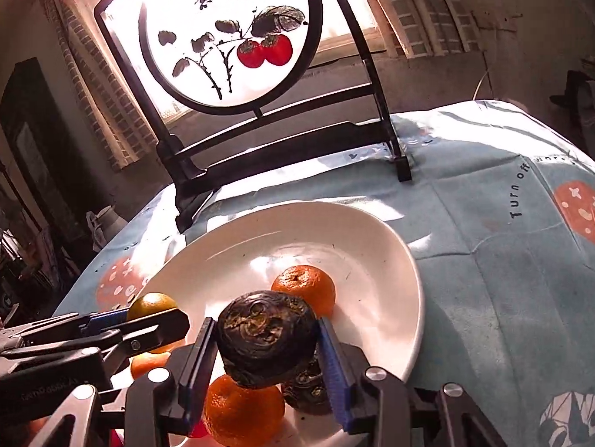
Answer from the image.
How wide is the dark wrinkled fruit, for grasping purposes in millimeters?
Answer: 43 mm
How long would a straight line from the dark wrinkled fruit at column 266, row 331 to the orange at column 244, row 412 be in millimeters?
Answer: 46 mm
